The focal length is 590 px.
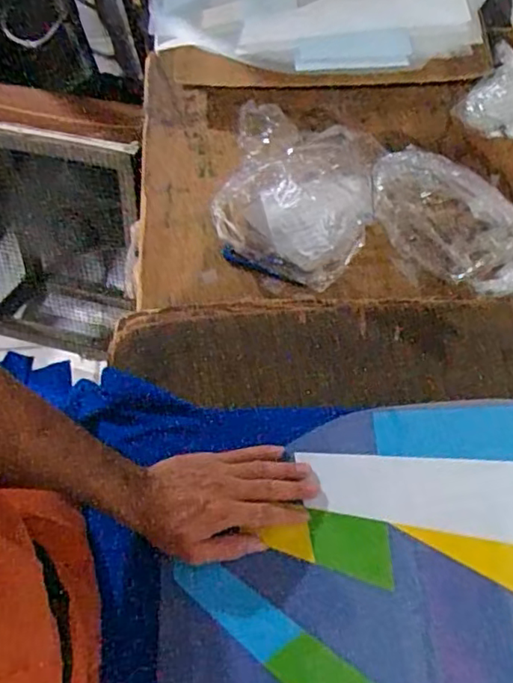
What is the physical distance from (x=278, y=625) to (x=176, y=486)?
0.154 meters

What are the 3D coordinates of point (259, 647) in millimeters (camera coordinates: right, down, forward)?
(3, 272, 551)

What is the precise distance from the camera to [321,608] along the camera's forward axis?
56.0 centimetres

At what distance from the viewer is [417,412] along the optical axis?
2.048ft

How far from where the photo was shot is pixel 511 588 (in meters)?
0.559

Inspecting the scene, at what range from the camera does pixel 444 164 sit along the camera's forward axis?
2.195ft

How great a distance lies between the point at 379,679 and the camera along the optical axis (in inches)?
21.12

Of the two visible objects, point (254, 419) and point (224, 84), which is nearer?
point (254, 419)

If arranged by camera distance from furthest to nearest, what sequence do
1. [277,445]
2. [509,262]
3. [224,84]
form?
[224,84] > [509,262] > [277,445]

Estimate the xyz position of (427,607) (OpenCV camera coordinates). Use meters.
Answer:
(0.156, 0.240, 0.555)

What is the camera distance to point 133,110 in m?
1.219

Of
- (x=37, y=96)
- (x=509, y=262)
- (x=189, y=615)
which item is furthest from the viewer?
(x=37, y=96)

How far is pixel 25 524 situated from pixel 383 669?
338mm

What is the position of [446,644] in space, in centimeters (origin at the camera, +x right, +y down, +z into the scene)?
(16.8, 26.6, 54.2)

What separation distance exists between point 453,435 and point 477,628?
17.3cm

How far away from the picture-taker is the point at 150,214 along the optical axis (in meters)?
0.807

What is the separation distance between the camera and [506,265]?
0.700 m

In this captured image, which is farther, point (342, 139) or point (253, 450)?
point (342, 139)

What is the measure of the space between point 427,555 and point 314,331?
258mm

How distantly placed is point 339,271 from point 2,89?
0.944 m

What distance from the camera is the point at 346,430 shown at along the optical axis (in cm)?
62.4

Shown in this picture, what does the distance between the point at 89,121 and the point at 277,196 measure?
0.624 metres

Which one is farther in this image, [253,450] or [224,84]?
[224,84]
